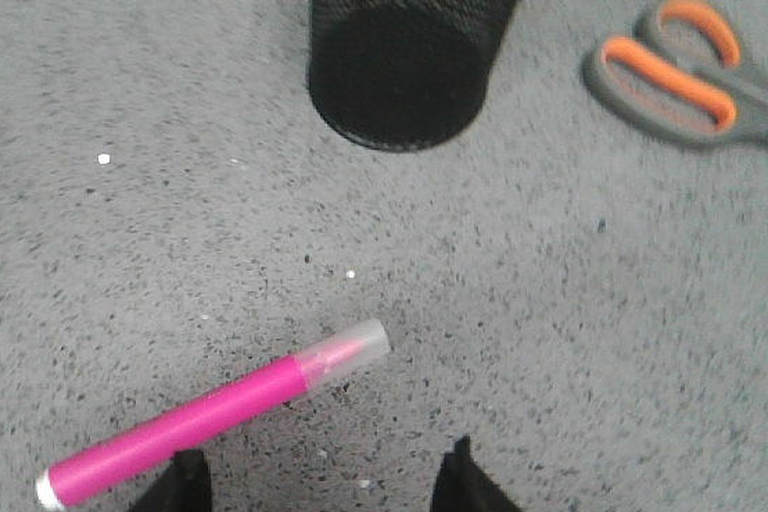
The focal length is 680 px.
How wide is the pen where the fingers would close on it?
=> 1.4cm
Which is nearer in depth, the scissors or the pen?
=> The pen
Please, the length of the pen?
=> 13.4cm
